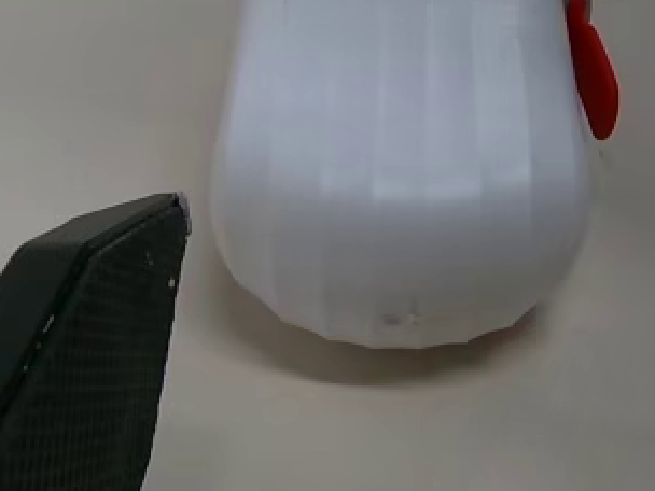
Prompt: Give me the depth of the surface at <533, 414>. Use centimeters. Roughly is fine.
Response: 13

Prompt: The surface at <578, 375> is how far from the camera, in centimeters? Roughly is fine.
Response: 14

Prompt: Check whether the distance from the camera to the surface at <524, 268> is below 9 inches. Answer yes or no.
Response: yes

